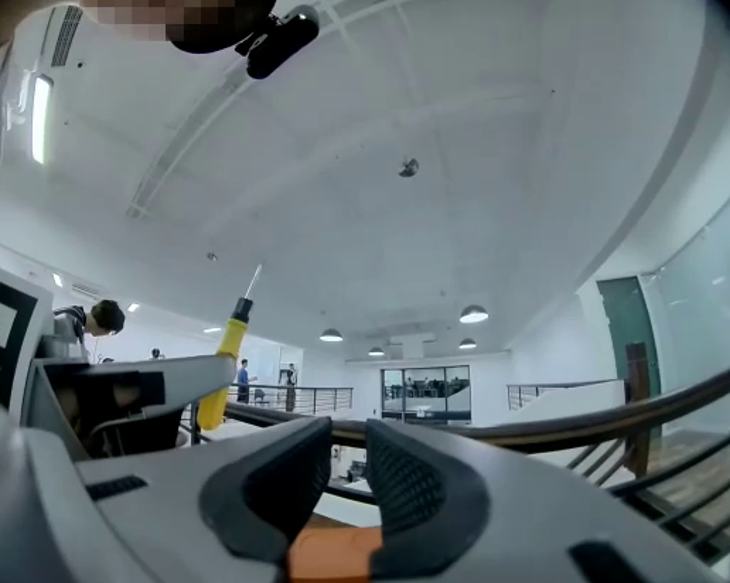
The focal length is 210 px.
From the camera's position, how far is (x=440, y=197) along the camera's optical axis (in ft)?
8.85

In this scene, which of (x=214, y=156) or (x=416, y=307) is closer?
(x=214, y=156)

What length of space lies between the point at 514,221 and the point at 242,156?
3781 mm

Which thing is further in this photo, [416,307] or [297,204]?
[416,307]

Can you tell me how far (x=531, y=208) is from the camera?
2573 mm

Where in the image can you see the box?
[330,579]

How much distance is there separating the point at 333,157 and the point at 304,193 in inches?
25.01

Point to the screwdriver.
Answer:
(232, 338)

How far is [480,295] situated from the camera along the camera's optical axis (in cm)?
480.2

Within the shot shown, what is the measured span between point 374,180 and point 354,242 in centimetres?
118.9

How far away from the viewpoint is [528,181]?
7.536ft

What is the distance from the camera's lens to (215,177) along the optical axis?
88.41 inches

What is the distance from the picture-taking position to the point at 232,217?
9.364 ft

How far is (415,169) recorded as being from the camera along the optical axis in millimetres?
1704

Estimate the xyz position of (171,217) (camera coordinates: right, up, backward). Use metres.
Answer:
(-3.028, 1.288, -2.615)

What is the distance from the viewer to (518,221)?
2.90 m

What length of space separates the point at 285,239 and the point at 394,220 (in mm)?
1767

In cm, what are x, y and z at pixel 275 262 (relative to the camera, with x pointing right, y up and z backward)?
(-169.8, 57.8, -387.0)
